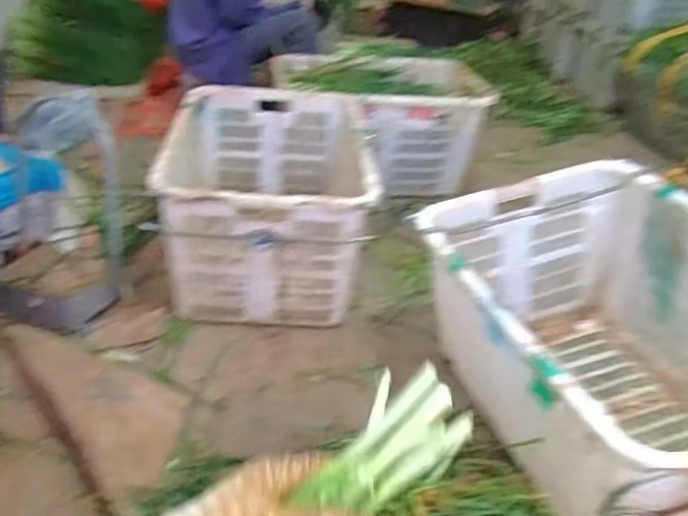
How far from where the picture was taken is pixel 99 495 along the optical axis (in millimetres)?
948

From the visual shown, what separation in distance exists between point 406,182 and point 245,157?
1.648 ft

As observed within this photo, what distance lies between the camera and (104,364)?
3.812ft

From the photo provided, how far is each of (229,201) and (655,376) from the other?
94.2 centimetres

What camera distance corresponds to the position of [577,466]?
84.2 cm

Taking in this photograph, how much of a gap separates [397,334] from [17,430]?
79.3cm

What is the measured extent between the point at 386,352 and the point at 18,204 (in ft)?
3.12

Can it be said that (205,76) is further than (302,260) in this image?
Yes

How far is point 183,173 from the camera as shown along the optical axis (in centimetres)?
161.5

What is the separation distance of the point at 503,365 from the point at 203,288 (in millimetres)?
655

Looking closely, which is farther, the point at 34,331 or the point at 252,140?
the point at 252,140

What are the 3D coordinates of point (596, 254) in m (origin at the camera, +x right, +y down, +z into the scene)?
(0.557, -0.008, 1.369)

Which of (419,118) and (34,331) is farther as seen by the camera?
(419,118)

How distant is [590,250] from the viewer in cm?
137.2

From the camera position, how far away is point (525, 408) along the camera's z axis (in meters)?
0.99

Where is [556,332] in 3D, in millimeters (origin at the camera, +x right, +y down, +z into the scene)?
(498, 175, 1450)

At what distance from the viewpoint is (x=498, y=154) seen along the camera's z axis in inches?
90.73

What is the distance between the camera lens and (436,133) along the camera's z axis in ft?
6.02

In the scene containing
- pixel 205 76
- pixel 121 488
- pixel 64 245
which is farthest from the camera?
pixel 205 76

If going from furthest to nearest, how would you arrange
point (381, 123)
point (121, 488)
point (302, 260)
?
point (381, 123) > point (302, 260) > point (121, 488)

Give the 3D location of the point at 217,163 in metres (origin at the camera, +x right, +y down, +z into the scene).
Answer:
(-0.375, -0.278, 1.744)

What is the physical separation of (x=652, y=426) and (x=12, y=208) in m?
1.45

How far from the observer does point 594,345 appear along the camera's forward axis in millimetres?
1380
